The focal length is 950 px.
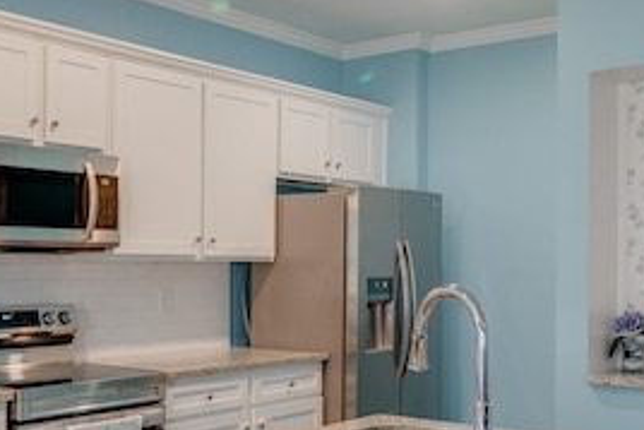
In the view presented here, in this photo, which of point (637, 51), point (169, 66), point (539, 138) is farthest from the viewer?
point (539, 138)

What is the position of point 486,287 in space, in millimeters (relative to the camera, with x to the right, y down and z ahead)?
(937, 422, 5609)

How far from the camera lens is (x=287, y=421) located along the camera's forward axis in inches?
178

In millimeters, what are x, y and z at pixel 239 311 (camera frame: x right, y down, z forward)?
(-452, 521, 5103)

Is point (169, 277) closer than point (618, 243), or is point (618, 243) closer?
point (618, 243)

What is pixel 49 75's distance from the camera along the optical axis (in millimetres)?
3693

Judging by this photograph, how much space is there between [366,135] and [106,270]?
190cm

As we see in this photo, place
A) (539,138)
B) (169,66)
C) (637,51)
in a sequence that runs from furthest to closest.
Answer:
1. (539,138)
2. (169,66)
3. (637,51)

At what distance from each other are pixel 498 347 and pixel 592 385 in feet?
6.19

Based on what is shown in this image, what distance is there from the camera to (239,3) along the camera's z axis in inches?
197

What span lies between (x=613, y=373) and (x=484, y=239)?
1.90 meters

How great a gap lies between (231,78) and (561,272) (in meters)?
1.85

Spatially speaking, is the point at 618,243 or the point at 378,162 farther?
the point at 378,162

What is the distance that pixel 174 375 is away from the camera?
3.85 meters

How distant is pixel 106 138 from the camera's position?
3971 mm

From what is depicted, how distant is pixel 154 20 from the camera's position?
4.74 metres

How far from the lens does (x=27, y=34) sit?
11.9 feet

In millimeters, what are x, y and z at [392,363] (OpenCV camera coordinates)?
(355, 764, 4887)

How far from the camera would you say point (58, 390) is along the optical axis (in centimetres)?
334

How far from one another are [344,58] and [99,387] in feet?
10.4

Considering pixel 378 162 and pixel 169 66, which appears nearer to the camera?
pixel 169 66

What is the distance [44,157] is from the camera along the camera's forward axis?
3699mm

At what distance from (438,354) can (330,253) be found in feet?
3.51
